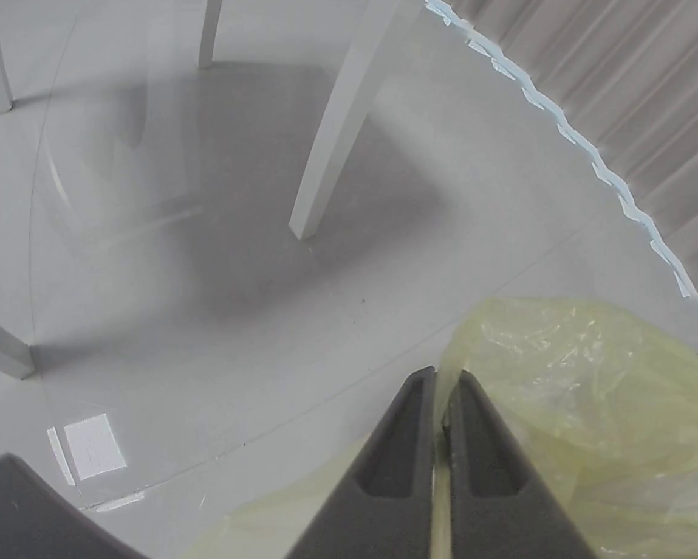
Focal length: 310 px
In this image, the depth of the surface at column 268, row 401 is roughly 0.306 metres.
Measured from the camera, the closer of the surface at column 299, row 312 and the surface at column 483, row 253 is the surface at column 299, row 312.
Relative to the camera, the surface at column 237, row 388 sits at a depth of 0.302 metres.
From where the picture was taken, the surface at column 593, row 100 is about 0.800 metres away.
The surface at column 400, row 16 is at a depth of 0.157 metres.
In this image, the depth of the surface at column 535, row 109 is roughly 0.945 metres.
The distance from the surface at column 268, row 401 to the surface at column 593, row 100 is 1.321 metres.
